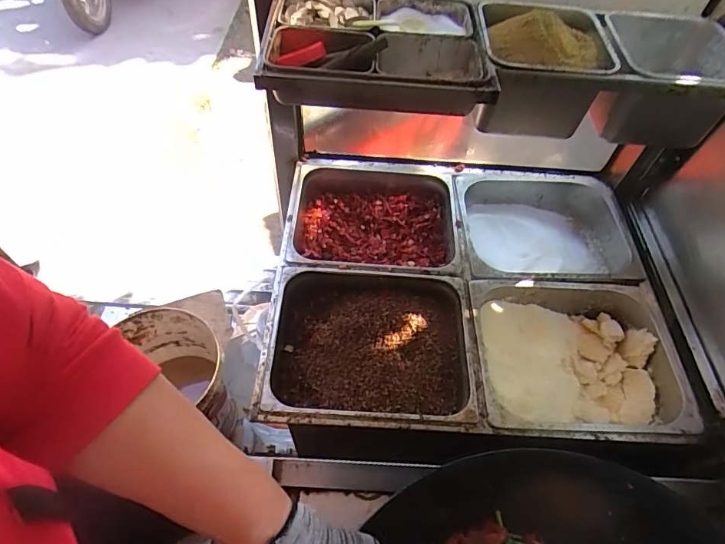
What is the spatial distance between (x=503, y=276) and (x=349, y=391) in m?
0.332

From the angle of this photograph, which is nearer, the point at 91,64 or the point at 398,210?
the point at 398,210

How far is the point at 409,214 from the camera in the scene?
91.5cm

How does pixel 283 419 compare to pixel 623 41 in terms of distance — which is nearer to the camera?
pixel 283 419

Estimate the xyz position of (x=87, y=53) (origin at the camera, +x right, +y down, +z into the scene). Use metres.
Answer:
(-1.387, -1.101, 2.249)

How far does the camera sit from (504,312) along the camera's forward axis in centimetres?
78.1

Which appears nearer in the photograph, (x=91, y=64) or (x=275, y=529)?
(x=275, y=529)

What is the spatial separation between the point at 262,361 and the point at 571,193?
712 millimetres

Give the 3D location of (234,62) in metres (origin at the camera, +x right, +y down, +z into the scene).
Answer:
(-0.656, -1.075, 2.290)

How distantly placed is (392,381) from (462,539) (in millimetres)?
262

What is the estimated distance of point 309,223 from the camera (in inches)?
34.91

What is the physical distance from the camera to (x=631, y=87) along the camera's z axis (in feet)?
1.965

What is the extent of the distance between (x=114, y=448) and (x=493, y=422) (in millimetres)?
501

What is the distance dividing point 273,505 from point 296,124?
2.361 feet

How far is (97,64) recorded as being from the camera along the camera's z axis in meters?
2.218

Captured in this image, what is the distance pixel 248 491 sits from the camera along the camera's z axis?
0.978ft

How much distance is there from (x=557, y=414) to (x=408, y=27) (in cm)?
62.1

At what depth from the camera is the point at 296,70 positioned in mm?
536

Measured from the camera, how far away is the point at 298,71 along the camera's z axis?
1.769 ft

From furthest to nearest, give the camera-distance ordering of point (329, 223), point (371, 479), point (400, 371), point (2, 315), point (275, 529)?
1. point (329, 223)
2. point (400, 371)
3. point (371, 479)
4. point (275, 529)
5. point (2, 315)

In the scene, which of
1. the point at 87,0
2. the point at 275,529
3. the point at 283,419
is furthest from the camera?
the point at 87,0

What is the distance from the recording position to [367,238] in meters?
0.897

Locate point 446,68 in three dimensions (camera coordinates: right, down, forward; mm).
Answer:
(121, -294, 642)
